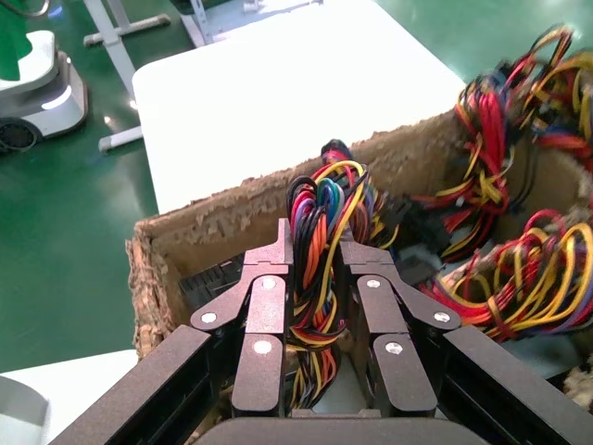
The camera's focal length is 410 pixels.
I need to know: is the surface at (244, 115) over 46 inches from the camera?
A) Yes
B) No
Answer: B
How far is the surface at (397, 42) to the surface at (537, 186)?
A) 48 inches
B) 99 inches
C) 23 inches
Answer: C
Camera-to-surface at (34, 227) range?
A) 56 inches
B) 169 inches
C) 97 inches
Answer: A
At what distance from the camera does the surface at (143, 369) appear?
A) 1 inch
B) 3 inches
C) 2 inches
D) 7 inches
Answer: B
So which is further, the surface at (537, 186) or the surface at (12, 189)?
A) the surface at (537, 186)
B) the surface at (12, 189)
Answer: B
The surface at (244, 115) is how far from the surface at (143, 369)?
A) 5 inches
B) 15 inches
C) 9 inches
D) 27 inches
Answer: D
How far is the surface at (474, 205) from the surface at (34, 227)?
A) 61 inches
B) 95 inches
C) 39 inches
D) 25 inches
Answer: A
